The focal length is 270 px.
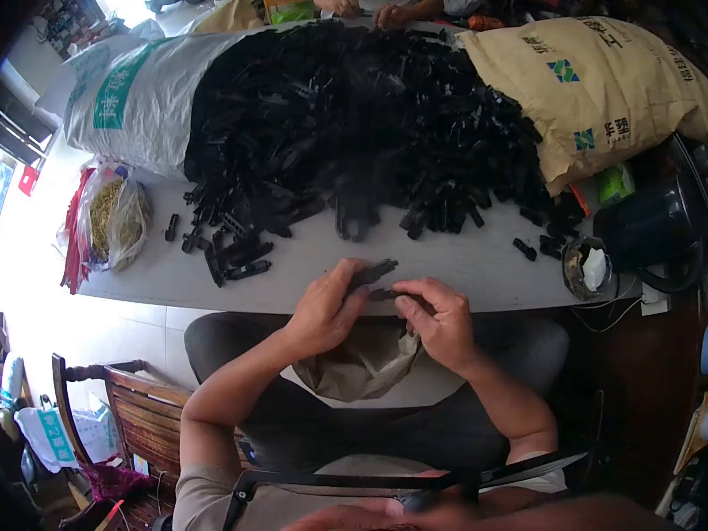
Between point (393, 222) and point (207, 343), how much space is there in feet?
1.21

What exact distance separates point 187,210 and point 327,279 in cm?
30.6

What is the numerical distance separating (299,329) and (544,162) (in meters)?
0.48

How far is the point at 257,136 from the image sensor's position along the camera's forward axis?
1.240 feet

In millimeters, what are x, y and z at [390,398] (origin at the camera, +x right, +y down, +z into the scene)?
(70, 262, 488)

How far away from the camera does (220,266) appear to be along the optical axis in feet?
1.28

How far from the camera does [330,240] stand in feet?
1.34

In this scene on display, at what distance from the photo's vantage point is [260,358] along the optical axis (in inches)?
12.75

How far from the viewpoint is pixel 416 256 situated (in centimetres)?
40.0

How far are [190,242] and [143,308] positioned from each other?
835mm

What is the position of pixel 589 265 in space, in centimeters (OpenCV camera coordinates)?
(42.2, -0.1, 35.1)

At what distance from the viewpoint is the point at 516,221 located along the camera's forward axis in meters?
0.41

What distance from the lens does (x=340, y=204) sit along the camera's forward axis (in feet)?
1.33

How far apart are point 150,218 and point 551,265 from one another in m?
0.76

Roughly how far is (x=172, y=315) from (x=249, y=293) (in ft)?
2.68

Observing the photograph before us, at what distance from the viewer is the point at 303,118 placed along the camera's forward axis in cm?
37.7

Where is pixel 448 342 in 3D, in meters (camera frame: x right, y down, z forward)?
(0.112, 0.091, 0.301)

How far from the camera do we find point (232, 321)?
0.47 metres
